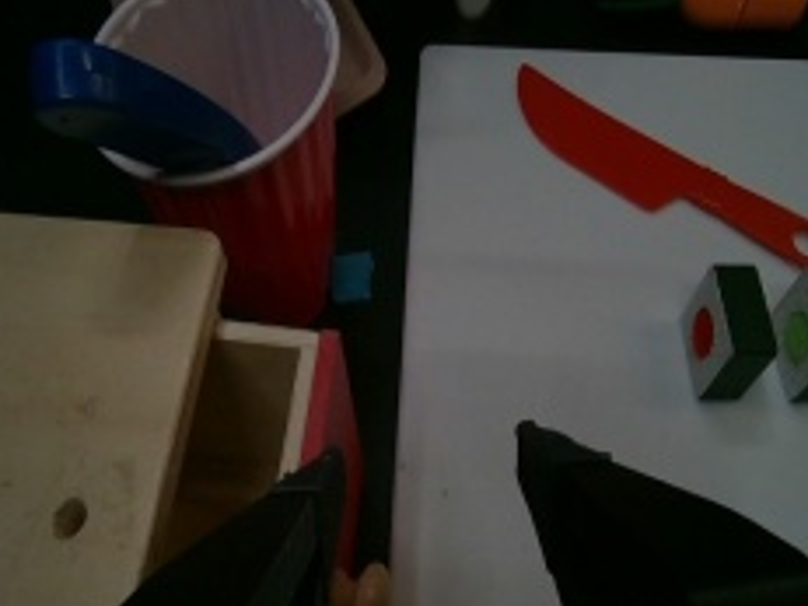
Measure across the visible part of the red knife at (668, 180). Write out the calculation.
True size ≈ 3.2 cm
Edges: (652, 210), (682, 155)
Apparent size = √((682 - 652)² + (210 - 155)²) = 63 px
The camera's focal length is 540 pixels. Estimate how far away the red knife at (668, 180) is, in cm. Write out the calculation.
Distance = focal length · true size / apparent size = 540 · 3.2 / 63 = 27.4 cm
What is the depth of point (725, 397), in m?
0.23
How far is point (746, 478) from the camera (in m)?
0.22
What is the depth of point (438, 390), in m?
0.24
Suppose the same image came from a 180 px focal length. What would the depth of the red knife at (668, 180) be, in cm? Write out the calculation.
Distance = focal length · true size / apparent size = 180 · 3.2 / 63 = 9.1 cm
